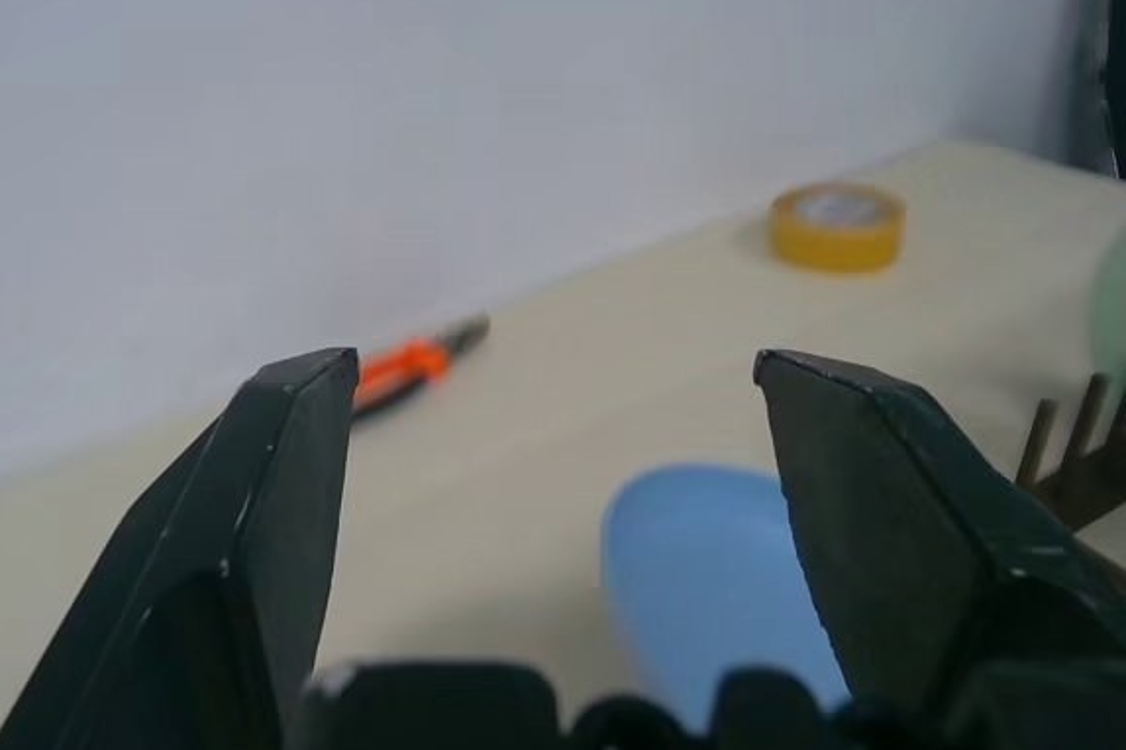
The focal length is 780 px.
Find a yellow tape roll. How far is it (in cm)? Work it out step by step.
Location: (826, 226)
Edge pixels: (769, 220), (900, 233)
Size in the image = √((900 − 769)² + (233 − 220)²) = 132 px
Actual size ≈ 10.4 cm
Depth = focal length × actual size / size in the image = 780 × 10.4 / 132 = 61.5 cm
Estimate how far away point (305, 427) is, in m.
0.078
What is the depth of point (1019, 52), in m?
0.872
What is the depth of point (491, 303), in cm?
65.9
